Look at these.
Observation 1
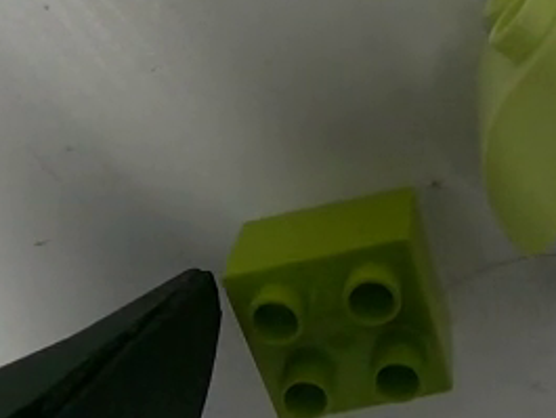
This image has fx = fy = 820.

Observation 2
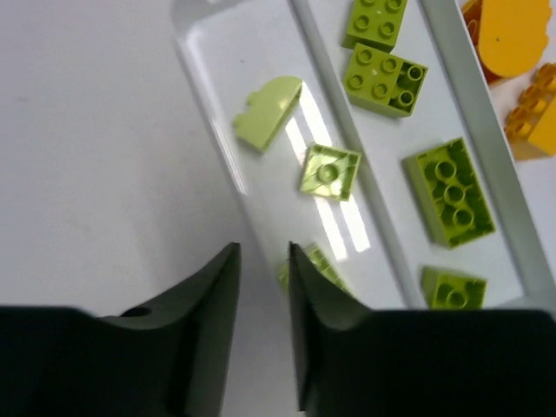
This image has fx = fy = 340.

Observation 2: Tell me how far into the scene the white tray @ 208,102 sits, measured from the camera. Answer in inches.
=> Approx. 9.1 inches
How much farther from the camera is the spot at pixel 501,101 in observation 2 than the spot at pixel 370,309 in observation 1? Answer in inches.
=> 3.8 inches
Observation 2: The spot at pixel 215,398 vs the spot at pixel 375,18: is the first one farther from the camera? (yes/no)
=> No
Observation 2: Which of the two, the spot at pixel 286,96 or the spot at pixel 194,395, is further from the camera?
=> The spot at pixel 286,96
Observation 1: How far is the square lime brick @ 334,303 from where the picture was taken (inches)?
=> Approx. 5.3 inches
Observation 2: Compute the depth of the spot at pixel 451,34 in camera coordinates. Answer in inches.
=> Approx. 8.3 inches
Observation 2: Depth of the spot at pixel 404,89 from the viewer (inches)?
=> Approx. 8.5 inches
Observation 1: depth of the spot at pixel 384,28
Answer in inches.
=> Approx. 5.2 inches
